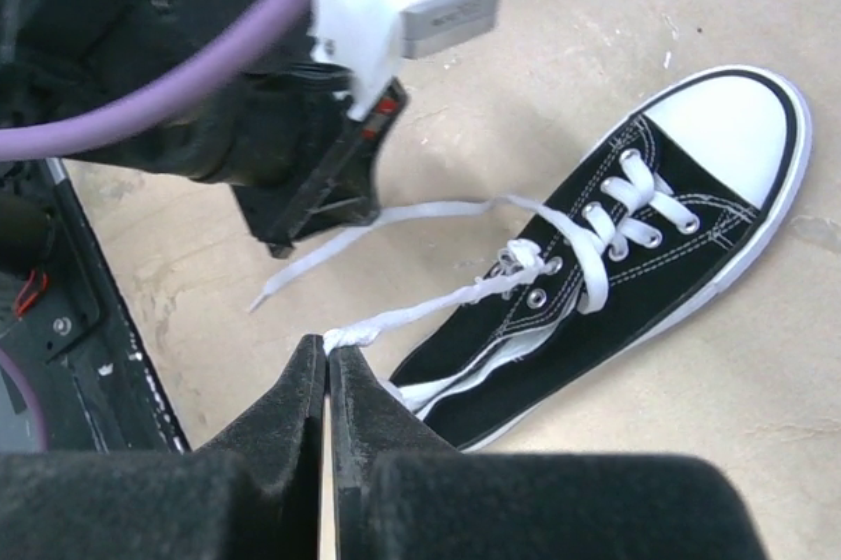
| the white rubber toe cap width across | 0.056 m |
